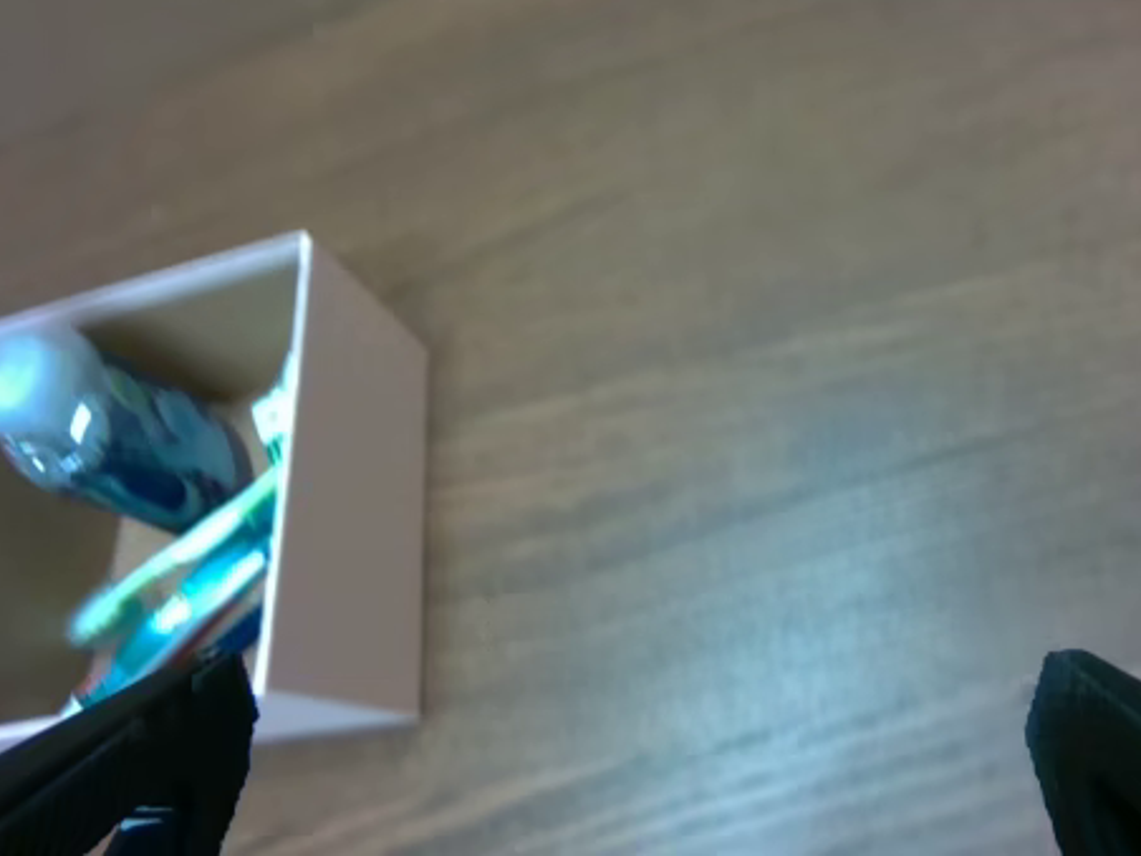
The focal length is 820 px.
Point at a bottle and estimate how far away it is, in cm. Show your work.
Pixel: (112, 438)
Edge pixels: (11, 460), (89, 343)
Apparent size = √((89 − 11)² + (460 − 343)²) = 141 px
True size ≈ 5.6 cm
Depth = focal length × true size / apparent size = 820 × 5.6 / 141 = 32.6 cm
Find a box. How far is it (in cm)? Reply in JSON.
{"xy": [6, 551], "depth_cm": 37.5}
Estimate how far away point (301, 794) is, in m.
0.346
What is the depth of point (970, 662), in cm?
29.8
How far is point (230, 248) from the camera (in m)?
0.516
